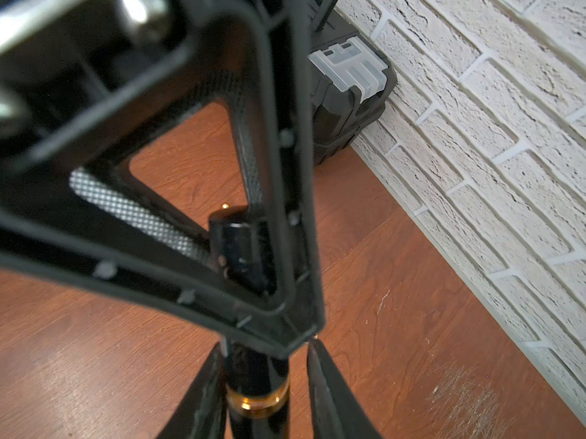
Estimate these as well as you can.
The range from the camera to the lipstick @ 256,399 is 3 in.
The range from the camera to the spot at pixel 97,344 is 12 in.
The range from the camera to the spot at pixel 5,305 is 11 in.
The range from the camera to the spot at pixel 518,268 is 19 in.
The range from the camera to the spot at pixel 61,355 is 11 in.
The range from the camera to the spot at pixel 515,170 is 17 in.
